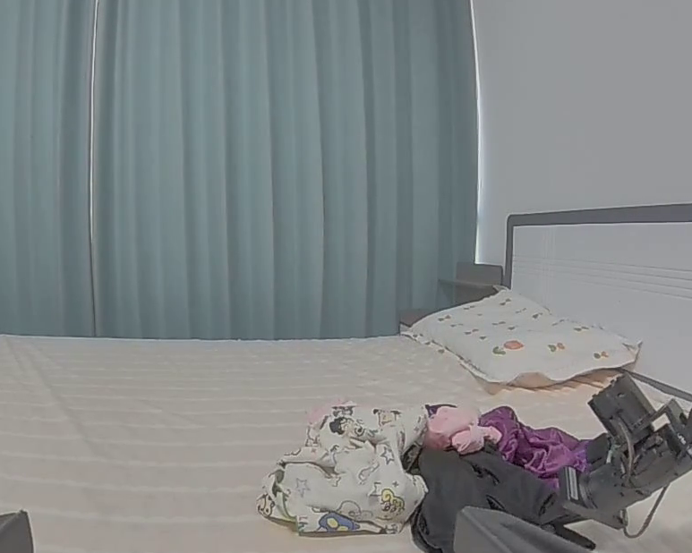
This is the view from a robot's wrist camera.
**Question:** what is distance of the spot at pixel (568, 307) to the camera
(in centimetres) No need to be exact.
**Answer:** 144 centimetres.

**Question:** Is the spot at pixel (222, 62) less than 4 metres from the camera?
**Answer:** Yep.

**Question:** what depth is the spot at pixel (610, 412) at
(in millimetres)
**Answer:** 469 millimetres.

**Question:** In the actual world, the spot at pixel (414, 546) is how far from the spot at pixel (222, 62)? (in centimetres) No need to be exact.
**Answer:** 190 centimetres.

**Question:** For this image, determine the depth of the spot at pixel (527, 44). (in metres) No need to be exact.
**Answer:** 1.65 metres.

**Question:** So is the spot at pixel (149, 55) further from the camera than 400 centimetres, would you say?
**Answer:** Nope.

